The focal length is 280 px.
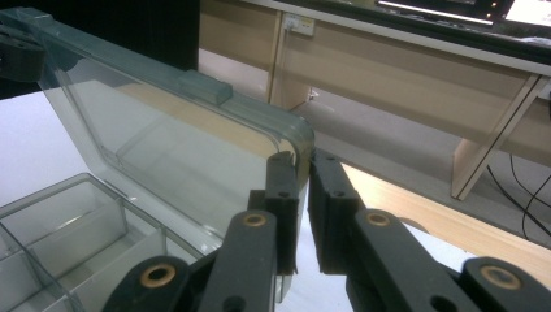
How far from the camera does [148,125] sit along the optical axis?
0.182m

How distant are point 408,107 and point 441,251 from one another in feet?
4.216

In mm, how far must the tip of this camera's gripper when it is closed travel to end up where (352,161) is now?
1552

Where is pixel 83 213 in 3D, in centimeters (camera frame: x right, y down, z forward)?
(-16.8, 5.1, 24.6)

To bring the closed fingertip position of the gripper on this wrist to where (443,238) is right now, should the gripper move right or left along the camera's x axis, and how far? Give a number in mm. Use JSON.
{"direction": "right", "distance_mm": 185}

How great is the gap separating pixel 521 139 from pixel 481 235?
3.969ft

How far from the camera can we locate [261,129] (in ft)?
0.335

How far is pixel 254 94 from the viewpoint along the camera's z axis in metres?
2.181

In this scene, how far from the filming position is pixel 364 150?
5.700 ft

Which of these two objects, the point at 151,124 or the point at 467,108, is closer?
the point at 151,124

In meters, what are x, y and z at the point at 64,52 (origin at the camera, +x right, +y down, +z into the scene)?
(-0.133, -0.065, 0.177)

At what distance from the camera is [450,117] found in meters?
1.336

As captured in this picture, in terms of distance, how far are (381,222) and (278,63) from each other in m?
1.653

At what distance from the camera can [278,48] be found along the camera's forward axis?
1578mm

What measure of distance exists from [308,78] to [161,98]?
154.7 cm

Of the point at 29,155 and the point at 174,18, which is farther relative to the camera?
the point at 174,18

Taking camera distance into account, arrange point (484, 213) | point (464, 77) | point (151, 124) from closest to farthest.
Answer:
point (151, 124) → point (464, 77) → point (484, 213)

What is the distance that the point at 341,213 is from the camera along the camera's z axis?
76 mm

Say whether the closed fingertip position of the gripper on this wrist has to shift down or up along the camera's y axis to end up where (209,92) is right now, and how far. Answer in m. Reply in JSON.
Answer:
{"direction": "up", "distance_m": 0.030}

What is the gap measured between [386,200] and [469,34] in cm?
107.0

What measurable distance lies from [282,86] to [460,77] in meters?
0.941

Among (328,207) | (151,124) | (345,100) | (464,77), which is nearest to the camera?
(328,207)

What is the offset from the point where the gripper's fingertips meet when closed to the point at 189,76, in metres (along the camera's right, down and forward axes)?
(-0.046, -0.041, 0.008)

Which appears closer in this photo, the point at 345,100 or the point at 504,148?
the point at 504,148

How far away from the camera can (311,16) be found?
52.81 inches

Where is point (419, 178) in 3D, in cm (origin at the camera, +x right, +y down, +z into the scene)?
(79.9, 12.8, 156.4)

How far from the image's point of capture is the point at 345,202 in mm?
76
